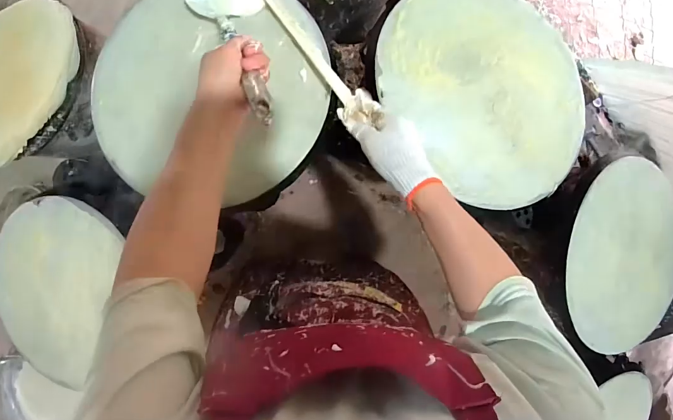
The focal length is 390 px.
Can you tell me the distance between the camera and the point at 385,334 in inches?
12.49

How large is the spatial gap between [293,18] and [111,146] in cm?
34.8

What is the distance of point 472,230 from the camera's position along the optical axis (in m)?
0.431

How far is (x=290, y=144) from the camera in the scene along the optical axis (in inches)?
21.73

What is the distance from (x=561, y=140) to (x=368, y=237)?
0.844 meters

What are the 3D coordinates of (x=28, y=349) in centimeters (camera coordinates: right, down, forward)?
(-58.9, 26.4, 54.1)

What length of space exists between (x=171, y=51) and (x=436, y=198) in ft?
1.429

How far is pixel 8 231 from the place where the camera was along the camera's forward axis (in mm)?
524

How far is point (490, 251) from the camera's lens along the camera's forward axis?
42.3 centimetres

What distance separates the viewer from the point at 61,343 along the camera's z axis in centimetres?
54.4

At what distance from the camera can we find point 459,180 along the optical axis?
591mm

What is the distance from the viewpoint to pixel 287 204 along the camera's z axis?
131.7cm

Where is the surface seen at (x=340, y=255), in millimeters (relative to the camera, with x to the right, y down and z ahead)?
(16, 158, 1348)

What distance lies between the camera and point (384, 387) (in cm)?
26.9

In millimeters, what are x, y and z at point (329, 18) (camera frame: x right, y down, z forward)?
(1, -509, 944)

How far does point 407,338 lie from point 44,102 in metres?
0.675
